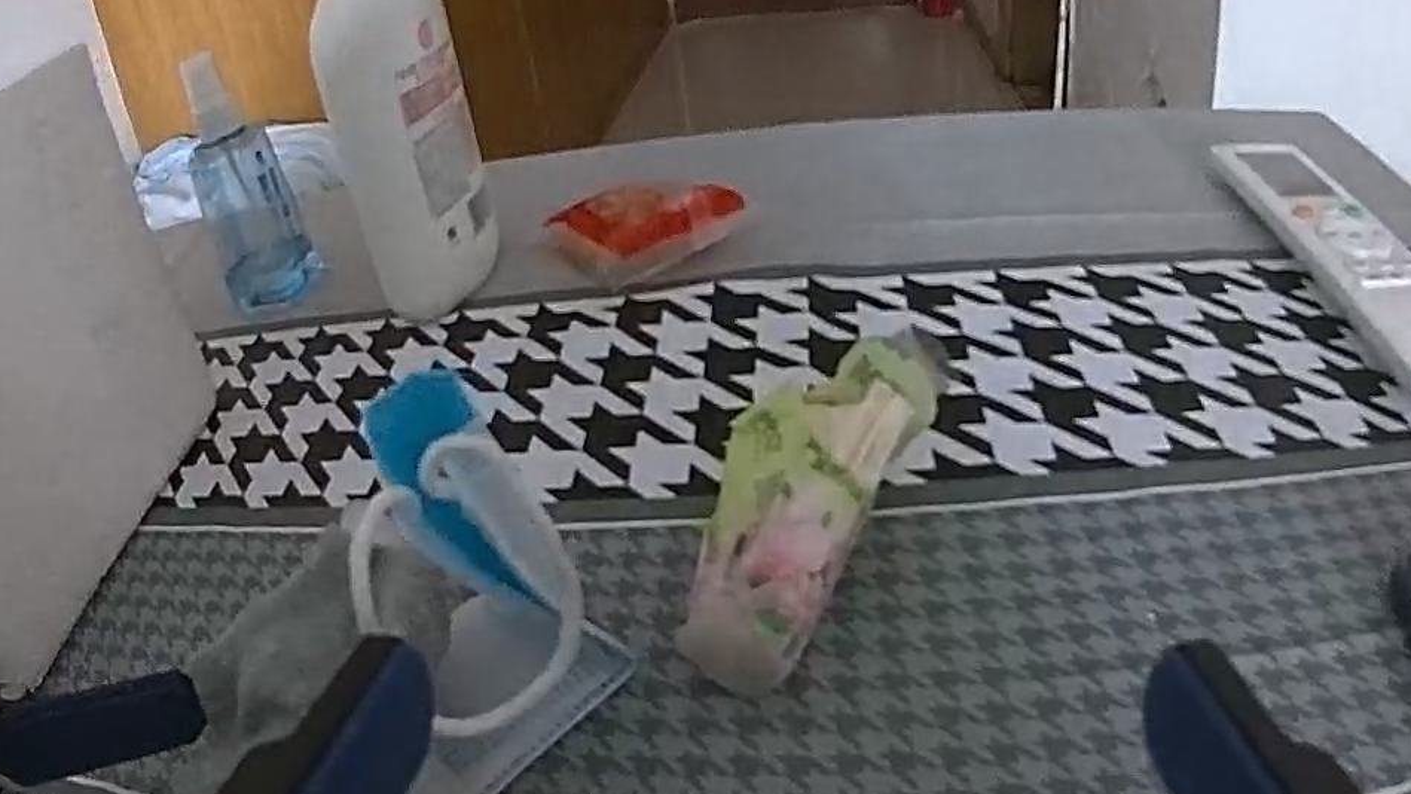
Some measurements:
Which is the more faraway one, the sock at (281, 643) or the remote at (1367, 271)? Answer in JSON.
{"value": "remote"}

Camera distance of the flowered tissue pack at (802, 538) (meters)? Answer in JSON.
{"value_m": 0.193}

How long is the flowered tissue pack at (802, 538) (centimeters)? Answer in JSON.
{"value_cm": 9.6}

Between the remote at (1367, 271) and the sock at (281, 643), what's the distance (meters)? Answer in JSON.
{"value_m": 0.355}

